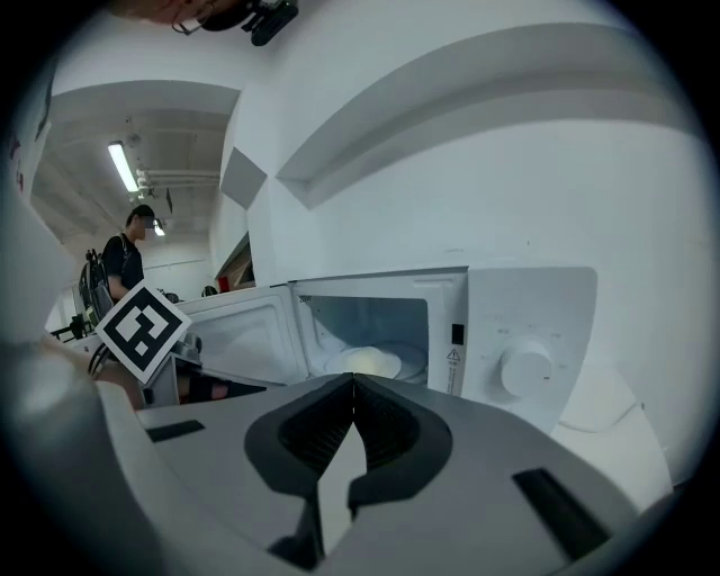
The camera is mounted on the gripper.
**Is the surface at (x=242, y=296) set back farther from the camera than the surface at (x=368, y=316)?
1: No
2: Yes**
1

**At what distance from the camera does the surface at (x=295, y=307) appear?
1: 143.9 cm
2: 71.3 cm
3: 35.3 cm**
3

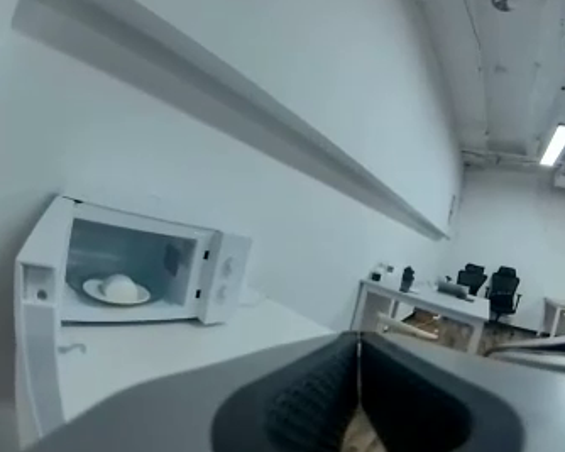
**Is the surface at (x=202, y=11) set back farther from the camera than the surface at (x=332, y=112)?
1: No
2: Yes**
1

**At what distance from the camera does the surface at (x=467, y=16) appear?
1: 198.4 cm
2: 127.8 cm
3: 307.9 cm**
2

